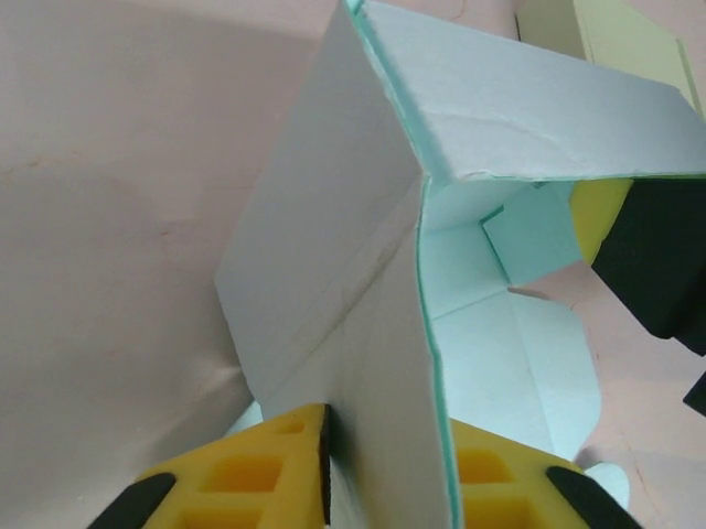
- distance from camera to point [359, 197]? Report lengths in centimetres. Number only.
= 7.7
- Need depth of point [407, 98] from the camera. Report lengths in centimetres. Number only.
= 7.0
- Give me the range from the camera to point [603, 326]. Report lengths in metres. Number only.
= 0.271
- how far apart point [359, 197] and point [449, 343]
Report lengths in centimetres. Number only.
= 13.9
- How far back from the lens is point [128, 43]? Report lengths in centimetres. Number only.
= 15.6
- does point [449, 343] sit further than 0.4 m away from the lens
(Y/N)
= N
